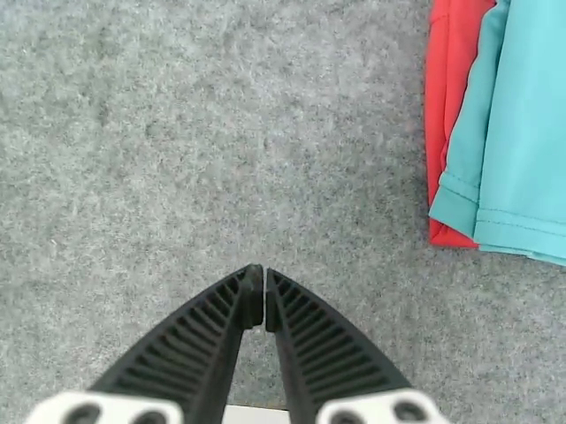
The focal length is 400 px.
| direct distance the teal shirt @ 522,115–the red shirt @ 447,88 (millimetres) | 45 |
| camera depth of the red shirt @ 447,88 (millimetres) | 237 |
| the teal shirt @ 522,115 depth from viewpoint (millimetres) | 210 |
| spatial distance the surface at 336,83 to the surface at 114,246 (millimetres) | 167 |
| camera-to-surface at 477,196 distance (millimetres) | 215 |
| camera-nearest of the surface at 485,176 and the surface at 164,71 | surface at 485,176 |
